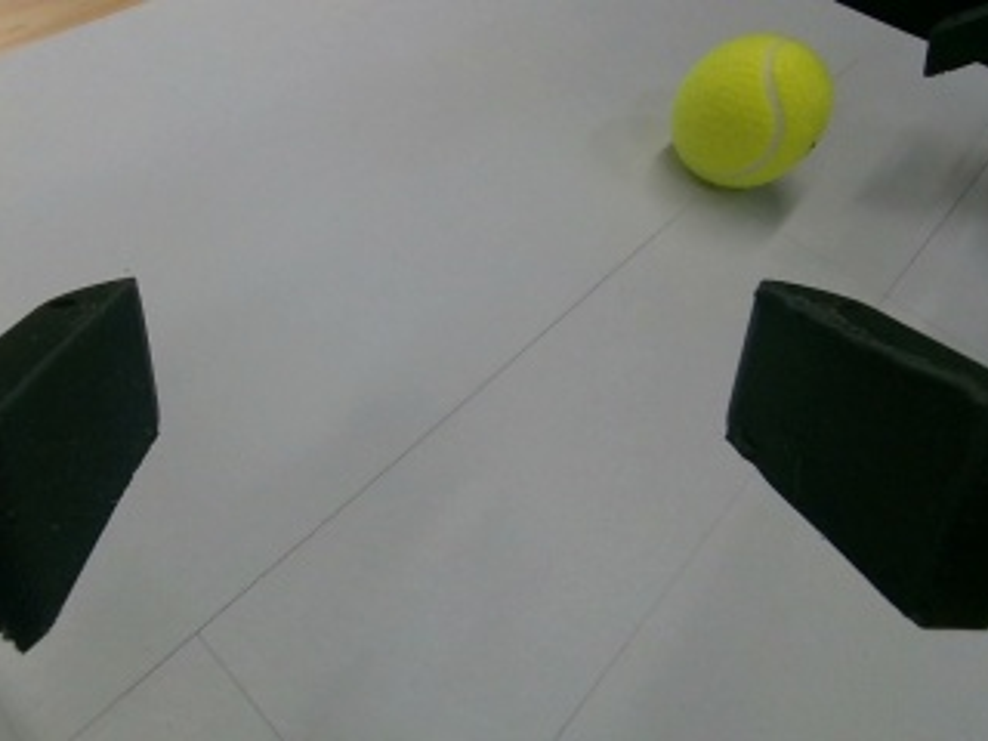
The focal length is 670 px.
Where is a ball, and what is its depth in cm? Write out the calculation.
Location: (748, 106)
Edges: (700, 59), (800, 159)
Size in pixels = √((800 - 700)² + (159 - 59)²) = 141 px
Real size ≈ 6.3 cm
Distance from the camera = focal length · real size / size in pixels = 670 · 6.3 / 141 = 29.9 cm
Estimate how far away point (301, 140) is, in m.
0.320
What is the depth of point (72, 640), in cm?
18.6
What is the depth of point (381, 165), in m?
0.315
